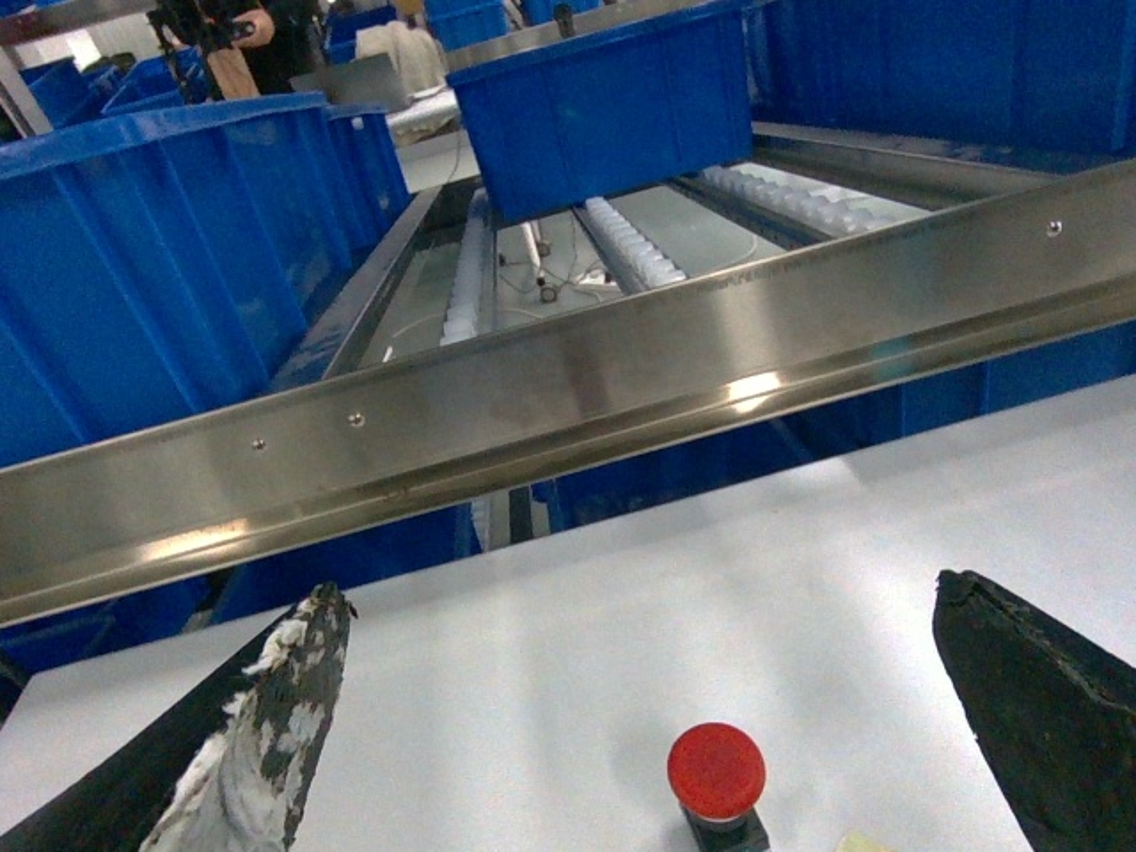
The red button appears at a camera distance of 28.0cm.
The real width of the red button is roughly 3.7cm.
